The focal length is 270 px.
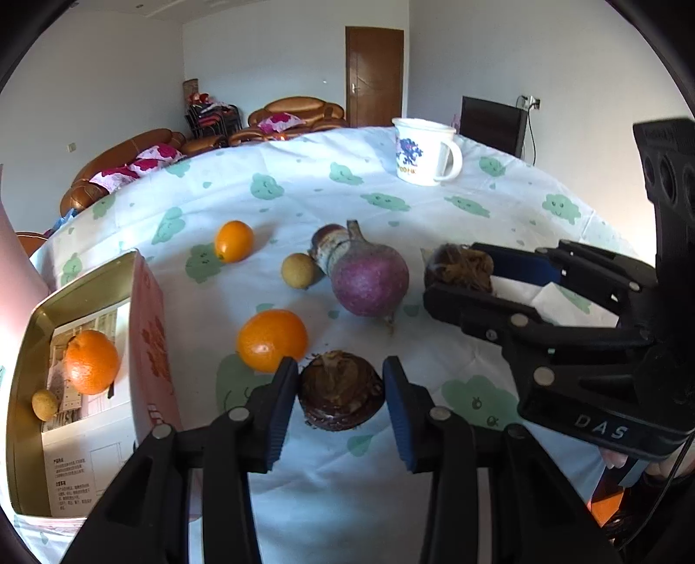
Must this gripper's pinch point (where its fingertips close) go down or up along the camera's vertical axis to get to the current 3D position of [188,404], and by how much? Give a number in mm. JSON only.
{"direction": "down", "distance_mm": 29}

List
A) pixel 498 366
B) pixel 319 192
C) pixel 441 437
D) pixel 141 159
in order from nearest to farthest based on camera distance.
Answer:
pixel 441 437 < pixel 498 366 < pixel 319 192 < pixel 141 159

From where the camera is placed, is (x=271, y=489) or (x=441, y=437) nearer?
(x=441, y=437)

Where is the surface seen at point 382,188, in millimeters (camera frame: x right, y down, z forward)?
(60, -154, 351)

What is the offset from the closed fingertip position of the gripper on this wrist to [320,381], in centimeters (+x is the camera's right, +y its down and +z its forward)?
(-0.8, 0.2, -2.0)

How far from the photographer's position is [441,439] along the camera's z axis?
0.066m

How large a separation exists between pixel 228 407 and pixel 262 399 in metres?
0.062

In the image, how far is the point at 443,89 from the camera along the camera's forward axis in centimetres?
218.0

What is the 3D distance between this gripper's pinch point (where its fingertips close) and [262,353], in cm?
4.1

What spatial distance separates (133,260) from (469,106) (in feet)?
6.855

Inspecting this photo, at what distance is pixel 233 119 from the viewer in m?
3.094

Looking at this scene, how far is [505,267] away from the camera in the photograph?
0.130m

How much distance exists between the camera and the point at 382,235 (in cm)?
25.3

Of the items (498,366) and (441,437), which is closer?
(441,437)

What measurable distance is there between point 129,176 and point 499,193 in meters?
2.587

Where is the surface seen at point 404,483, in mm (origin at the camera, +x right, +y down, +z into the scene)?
(31, 90, 102)

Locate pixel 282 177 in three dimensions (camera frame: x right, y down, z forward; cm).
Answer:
(-8.6, -17.8, 35.9)

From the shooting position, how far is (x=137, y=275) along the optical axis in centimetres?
14.8

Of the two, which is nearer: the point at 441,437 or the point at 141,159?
the point at 441,437

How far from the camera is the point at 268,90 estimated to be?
3.017 m

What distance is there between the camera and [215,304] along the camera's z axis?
18.9cm

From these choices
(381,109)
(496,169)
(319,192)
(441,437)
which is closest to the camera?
(441,437)

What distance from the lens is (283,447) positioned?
4.60 inches

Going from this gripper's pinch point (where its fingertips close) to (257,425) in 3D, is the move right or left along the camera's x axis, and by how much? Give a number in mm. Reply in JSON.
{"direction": "left", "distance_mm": 25}

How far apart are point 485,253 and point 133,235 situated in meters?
0.385

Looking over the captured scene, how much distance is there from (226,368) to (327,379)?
0.076m
